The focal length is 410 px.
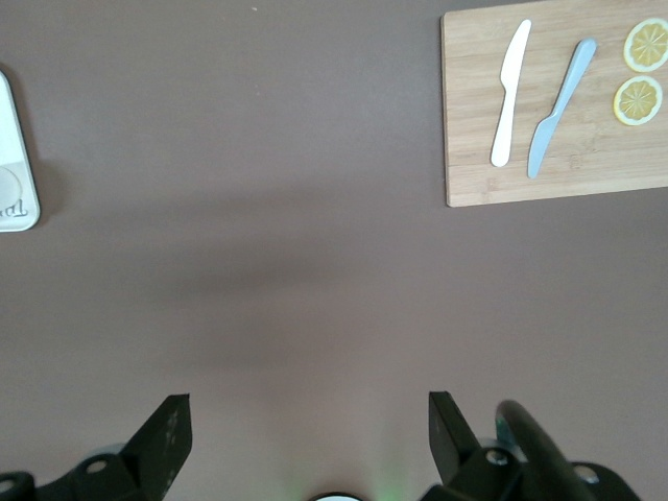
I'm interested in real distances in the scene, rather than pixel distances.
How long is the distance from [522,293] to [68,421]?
0.743 metres

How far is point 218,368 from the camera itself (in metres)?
0.625

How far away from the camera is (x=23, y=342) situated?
615 millimetres

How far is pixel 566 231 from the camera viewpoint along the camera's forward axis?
566 millimetres

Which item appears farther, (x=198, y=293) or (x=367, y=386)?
(x=367, y=386)

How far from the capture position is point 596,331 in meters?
0.605

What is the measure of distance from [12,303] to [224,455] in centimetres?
40.4

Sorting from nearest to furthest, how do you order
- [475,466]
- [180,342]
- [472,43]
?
1. [475,466]
2. [472,43]
3. [180,342]

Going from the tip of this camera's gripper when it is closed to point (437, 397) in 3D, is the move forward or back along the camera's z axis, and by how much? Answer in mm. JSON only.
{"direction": "back", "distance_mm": 21}

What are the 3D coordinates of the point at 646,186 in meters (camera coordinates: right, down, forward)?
(0.421, -0.090, 0.543)

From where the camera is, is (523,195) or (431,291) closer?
(523,195)

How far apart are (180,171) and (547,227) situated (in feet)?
1.689

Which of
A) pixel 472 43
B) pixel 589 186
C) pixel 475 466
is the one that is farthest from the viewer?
pixel 589 186

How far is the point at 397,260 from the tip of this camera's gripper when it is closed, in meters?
0.429

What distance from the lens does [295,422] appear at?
650 millimetres

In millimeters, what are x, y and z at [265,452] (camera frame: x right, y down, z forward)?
(-117, 332, 665)

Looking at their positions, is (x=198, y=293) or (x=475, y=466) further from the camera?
(x=198, y=293)

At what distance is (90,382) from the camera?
63.3cm

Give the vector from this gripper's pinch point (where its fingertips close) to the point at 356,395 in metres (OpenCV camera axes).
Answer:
(0.042, 0.166, 0.473)

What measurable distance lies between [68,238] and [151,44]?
29.3 centimetres

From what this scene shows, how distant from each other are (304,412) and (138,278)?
32.9 cm

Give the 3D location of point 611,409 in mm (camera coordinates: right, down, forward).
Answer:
(440, 253, 641)

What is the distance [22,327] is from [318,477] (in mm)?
526

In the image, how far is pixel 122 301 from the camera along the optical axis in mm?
597

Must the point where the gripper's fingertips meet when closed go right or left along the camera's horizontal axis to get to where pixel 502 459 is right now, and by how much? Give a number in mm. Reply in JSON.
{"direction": "right", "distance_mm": 53}

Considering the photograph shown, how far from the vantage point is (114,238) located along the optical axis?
0.572 metres

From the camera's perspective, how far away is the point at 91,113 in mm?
528
